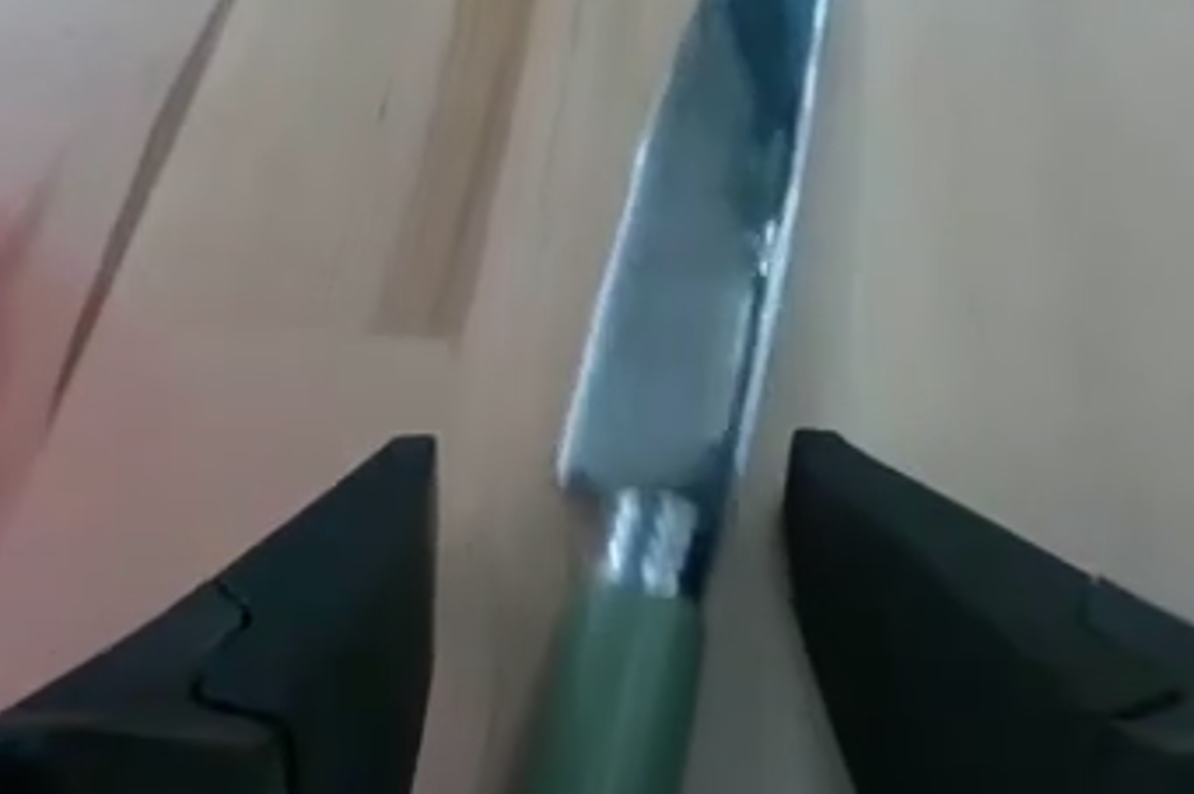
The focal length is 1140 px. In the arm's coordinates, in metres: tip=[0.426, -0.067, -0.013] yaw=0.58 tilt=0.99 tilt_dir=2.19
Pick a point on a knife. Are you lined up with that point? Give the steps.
Knife: at (709, 278)
Spot straight below the gripper: (619, 484)
Offset right in the picture: about 0.010 m
Offset up in the picture: about 0.017 m
Picture right, in the arm's axes = (cos(yaw), sin(yaw)) = (cos(0.58), sin(0.58)) = (0.836, 0.548)
Picture up, in the arm's axes = (-sin(yaw), cos(yaw)) = (-0.548, 0.836)
Move = offset right * picture right + offset up * picture up = 0.010 * (0.836, 0.548) + 0.017 * (-0.548, 0.836) = (-0.001, 0.020) m
Target = tip + move = (0.426, -0.067) + (-0.001, 0.020) = (0.425, -0.047) m
Distance to move = sqrt((-0.001)^2 + 0.020^2) = 0.02002 m
Lined up (within 0.02 m)? 0.02002 >= 0.02, so no
